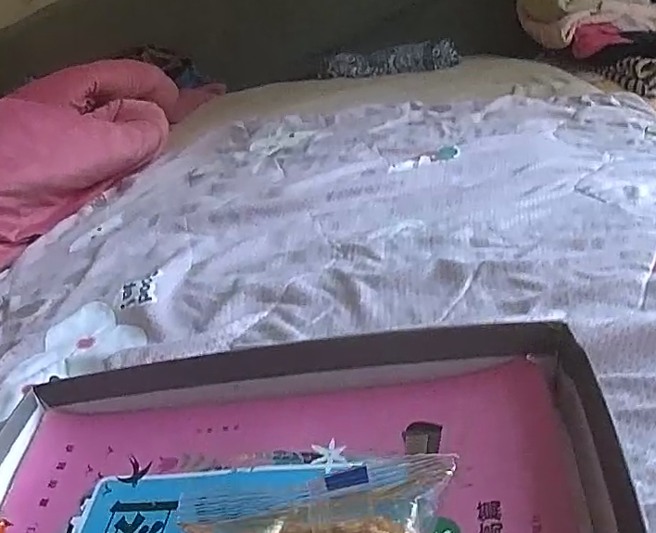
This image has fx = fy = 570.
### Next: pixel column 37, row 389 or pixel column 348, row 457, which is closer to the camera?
pixel column 348, row 457

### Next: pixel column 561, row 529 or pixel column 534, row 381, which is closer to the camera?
pixel column 561, row 529

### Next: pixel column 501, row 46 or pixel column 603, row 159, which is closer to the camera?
pixel column 603, row 159

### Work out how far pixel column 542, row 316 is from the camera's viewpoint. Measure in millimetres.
322

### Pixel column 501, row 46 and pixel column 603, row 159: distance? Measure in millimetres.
1366

